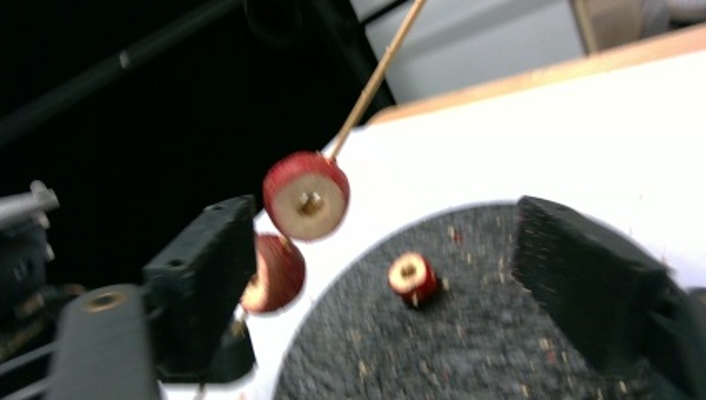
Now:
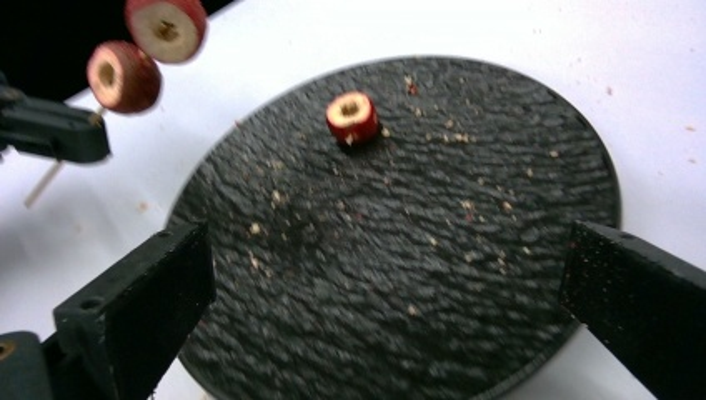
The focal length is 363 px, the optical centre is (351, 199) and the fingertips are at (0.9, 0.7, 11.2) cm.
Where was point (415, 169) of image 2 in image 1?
[483, 313]
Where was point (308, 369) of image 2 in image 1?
out of view
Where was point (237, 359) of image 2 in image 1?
out of view
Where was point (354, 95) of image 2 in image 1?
[409, 257]
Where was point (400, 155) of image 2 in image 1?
[465, 302]
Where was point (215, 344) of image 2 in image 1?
out of view
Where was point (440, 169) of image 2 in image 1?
[506, 309]
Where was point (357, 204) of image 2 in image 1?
[439, 361]
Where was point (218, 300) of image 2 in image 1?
out of view
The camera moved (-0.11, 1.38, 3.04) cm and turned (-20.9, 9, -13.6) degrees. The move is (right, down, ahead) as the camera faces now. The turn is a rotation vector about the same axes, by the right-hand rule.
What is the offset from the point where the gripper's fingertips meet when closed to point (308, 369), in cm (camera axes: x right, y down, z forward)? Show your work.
In image 1: out of view, so can't triangulate
Depth ~ 12.8 cm
Right of the camera = (x - centre x) * depth / focal length = (308 - 351) * 12.8 / 363 = -1.5 cm
Down from the camera = (y - centre y) * depth / focal length = (369 - 199) * 12.8 / 363 = 6.0 cm
From the fingertips = (right, down, depth) - fingertips = (-1.5, 6.0, 12.8) - (0.9, 0.7, 11.2) = (-2.4, 5.3, 1.6) cm
If I closed now, would that point be between the fingertips? no
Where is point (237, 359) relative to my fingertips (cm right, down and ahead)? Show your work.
In image 1: out of view, so can't triangulate
Depth ~ 13.6 cm
Right of the camera = (x - centre x) * depth / focal length = (237 - 351) * 13.6 / 363 = -4.3 cm
Down from the camera = (y - centre y) * depth / focal length = (359 - 199) * 13.6 / 363 = 6.0 cm
From the fingertips = (right, down, depth) - fingertips = (-4.3, 6.0, 13.6) - (0.9, 0.7, 11.2) = (-5.2, 5.3, 2.4) cm
If I closed now, would that point be between the fingertips? no
